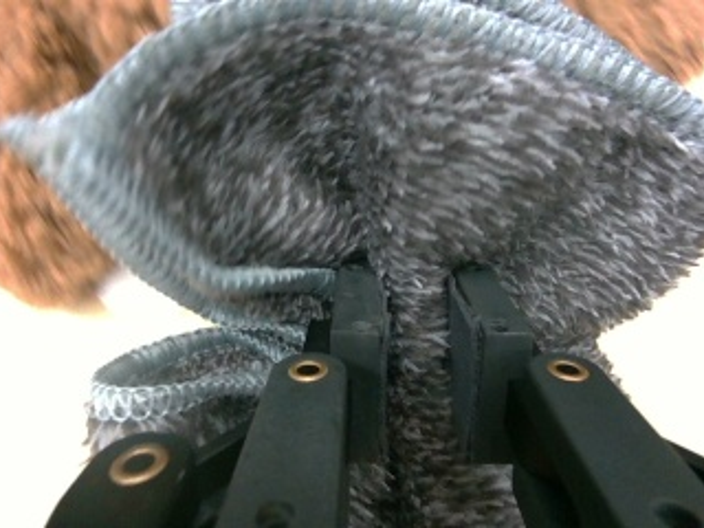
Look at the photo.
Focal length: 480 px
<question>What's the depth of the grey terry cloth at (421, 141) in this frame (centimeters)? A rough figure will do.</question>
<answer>Around 9 centimetres.</answer>
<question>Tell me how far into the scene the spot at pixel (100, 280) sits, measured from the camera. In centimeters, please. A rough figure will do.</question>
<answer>The camera is 17 centimetres from the spot at pixel (100, 280).</answer>
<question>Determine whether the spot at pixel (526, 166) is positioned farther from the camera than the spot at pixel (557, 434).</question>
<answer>Yes</answer>
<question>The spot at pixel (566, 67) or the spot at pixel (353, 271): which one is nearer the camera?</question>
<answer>That's the spot at pixel (566, 67).</answer>
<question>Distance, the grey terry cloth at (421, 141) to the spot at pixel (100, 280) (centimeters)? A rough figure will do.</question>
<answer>Around 13 centimetres, point to point.</answer>
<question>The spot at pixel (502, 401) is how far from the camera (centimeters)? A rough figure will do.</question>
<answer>Estimated at 8 centimetres.</answer>
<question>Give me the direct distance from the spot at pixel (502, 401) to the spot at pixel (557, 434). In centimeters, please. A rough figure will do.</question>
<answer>It's about 2 centimetres.</answer>
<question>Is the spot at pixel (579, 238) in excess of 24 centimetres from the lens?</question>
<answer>No</answer>
